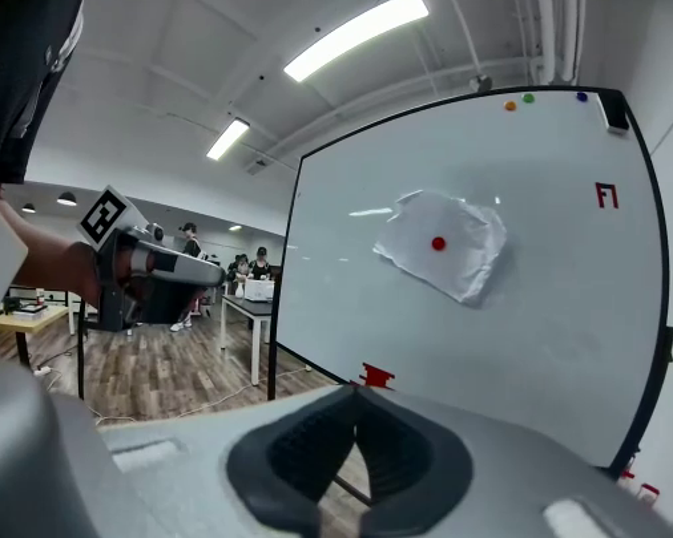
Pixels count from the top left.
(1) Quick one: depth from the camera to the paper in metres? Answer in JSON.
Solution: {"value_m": 0.39}
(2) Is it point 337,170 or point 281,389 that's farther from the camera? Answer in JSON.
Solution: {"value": "point 281,389"}
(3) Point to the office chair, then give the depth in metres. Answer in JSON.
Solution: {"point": null, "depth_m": null}
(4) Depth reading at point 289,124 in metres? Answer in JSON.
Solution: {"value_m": 3.07}
